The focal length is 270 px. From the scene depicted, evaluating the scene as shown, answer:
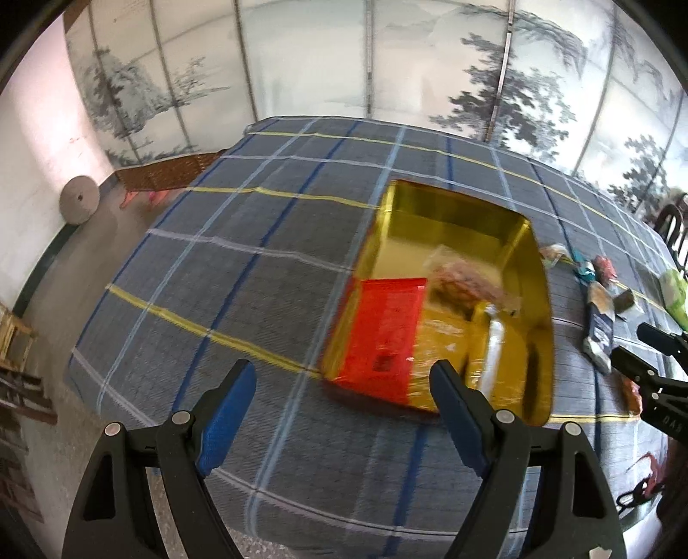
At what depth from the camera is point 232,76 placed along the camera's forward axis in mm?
772

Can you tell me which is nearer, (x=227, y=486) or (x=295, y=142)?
(x=227, y=486)

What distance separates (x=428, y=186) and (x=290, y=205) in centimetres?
17.6

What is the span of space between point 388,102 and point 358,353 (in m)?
1.025

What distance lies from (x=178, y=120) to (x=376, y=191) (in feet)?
4.440

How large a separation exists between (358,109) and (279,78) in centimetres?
35.6

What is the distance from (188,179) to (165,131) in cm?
37.0

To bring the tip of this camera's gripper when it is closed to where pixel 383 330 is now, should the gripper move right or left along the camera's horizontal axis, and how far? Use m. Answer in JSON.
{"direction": "right", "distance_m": 0.031}

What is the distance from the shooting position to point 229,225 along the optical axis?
0.314 metres

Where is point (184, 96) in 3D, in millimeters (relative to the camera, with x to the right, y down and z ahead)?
(-778, -963, 858)

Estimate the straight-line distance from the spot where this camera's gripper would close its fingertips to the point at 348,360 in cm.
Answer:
6.7

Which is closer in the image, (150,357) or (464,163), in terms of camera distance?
(150,357)

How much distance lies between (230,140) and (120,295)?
115.0 cm

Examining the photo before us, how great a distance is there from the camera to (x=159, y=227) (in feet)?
1.070

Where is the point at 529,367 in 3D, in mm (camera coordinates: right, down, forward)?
(166, 67, 187)

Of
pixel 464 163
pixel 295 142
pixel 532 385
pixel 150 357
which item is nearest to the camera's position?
pixel 532 385

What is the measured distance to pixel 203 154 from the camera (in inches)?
46.15

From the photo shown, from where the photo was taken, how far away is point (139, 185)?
1.404 m

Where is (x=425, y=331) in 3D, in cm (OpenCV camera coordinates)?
(6.7, 3.2, 20.8)

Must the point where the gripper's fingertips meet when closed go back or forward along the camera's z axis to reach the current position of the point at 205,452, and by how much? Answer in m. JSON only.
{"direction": "back", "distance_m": 0.072}

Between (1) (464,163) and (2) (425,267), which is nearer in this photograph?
(2) (425,267)

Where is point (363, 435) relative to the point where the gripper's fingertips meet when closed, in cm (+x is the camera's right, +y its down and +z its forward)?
(1.6, 7.3, 4.8)

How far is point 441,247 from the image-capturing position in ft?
0.877

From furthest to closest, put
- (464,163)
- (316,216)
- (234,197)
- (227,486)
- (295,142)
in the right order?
(295,142)
(464,163)
(234,197)
(316,216)
(227,486)

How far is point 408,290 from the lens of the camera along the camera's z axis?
218mm

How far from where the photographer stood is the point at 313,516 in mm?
136

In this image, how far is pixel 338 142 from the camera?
17.46 inches
